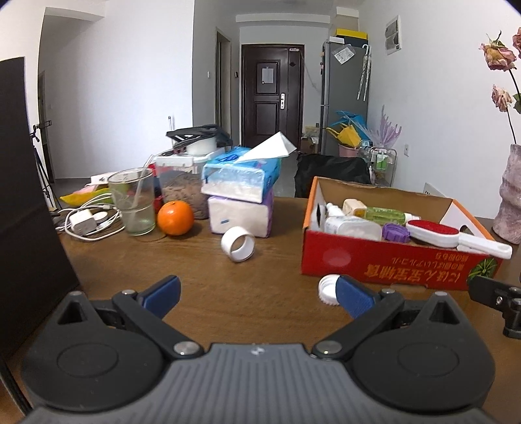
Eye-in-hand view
Viewed upside down, would the white tape roll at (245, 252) look higher in the photo than the blue tissue pack? -> Yes.
Reading the photo as a north-up map, which of the blue tissue pack or the white tape roll would you reach first when walking in from its northern edge? -> The blue tissue pack.
